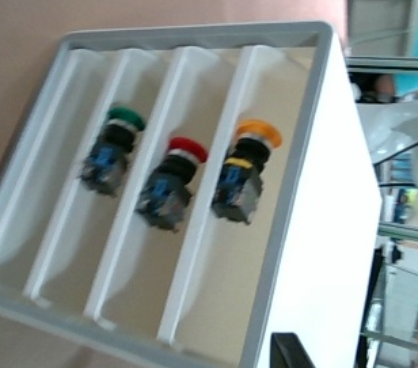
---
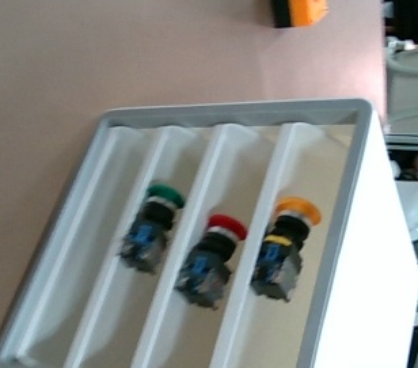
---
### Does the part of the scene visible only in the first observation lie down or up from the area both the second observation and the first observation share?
down

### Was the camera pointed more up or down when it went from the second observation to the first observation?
down

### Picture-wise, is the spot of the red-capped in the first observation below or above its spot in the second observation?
above

